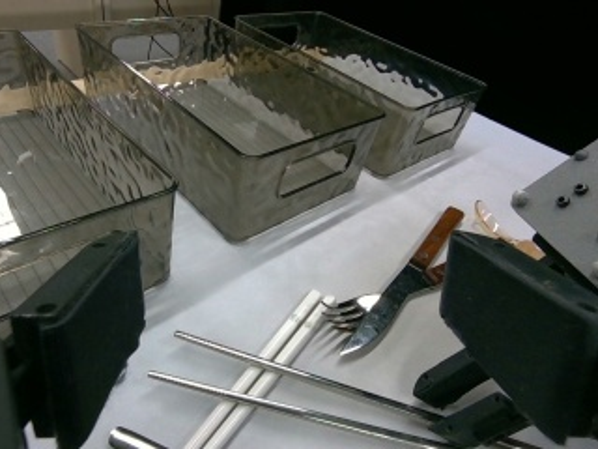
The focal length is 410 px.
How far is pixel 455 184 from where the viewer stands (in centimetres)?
43.3

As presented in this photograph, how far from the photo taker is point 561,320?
0.069 meters

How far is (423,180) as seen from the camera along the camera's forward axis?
16.79 inches

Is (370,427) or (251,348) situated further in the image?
(251,348)

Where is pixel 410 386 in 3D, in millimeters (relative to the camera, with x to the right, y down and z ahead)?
(64, 95, 243)

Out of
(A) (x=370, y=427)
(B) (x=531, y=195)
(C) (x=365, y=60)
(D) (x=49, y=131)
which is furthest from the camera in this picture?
(C) (x=365, y=60)

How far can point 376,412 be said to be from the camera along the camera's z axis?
0.225 m

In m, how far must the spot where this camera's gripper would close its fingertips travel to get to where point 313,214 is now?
0.232

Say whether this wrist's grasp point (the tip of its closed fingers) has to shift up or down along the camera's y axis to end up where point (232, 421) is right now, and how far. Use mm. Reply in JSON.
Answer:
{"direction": "down", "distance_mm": 92}

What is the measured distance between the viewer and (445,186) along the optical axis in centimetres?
42.6

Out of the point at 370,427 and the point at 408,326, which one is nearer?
the point at 370,427

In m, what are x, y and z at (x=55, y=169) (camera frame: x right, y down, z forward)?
(-0.197, -0.045, 0.310)

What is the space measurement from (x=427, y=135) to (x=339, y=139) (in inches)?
6.17

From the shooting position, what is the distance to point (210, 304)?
0.831 feet

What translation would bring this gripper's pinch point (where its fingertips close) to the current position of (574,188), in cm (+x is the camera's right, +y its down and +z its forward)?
(10.9, -2.2, 5.5)

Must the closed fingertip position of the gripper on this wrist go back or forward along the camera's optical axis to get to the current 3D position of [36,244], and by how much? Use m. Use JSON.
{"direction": "forward", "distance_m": 0.054}

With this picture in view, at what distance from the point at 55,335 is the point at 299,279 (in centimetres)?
23.3

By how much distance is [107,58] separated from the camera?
1.091 ft

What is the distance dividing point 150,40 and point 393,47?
0.292 meters

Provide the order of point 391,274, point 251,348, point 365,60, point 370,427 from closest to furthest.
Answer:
1. point 370,427
2. point 251,348
3. point 391,274
4. point 365,60

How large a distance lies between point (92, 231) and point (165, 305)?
7.6cm

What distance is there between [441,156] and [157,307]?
363mm

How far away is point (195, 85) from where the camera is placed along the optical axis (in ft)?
1.581

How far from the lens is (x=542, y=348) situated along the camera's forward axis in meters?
0.073

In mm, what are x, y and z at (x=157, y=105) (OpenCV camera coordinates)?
(-108, -90, 300)

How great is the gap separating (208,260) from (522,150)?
1.446ft

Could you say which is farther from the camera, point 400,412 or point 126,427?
point 400,412
